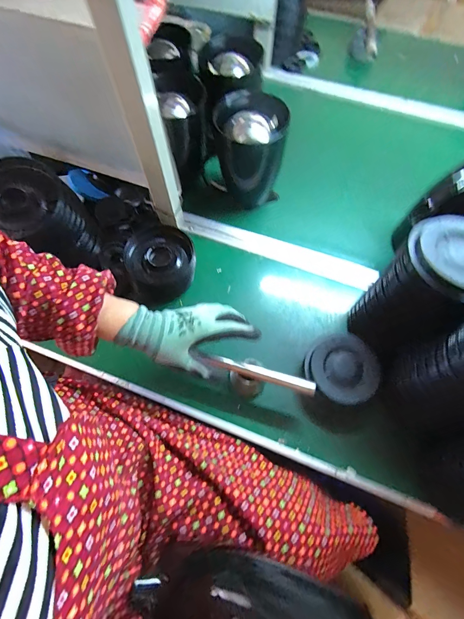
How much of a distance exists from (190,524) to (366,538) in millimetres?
249

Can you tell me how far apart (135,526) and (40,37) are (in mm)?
633

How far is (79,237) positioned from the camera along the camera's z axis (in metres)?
0.531

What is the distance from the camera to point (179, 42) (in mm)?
606

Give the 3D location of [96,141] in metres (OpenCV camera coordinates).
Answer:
(-0.279, -0.346, 0.624)

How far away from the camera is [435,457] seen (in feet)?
1.353

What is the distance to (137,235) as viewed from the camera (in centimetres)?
55.0

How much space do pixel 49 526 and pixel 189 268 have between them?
395mm

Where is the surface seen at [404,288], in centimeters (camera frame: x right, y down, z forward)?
(25.0, -3.1, 43.9)

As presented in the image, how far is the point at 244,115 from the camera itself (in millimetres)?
535

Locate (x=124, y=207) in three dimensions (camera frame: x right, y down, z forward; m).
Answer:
(-0.224, -0.211, 0.629)

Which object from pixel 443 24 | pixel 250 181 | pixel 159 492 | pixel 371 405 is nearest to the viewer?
pixel 159 492

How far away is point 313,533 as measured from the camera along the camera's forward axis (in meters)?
0.371

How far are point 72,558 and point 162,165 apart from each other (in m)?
0.530

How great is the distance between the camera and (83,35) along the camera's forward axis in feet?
1.276

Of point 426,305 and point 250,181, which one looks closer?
point 426,305

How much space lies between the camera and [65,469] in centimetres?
21.8

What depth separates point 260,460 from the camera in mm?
436

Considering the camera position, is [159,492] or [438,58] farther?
[438,58]

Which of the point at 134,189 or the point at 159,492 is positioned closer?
the point at 159,492

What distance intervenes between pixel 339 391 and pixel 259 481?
18.3 cm

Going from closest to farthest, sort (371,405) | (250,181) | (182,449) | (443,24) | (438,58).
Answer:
1. (182,449)
2. (371,405)
3. (250,181)
4. (438,58)
5. (443,24)

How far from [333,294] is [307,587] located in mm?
457
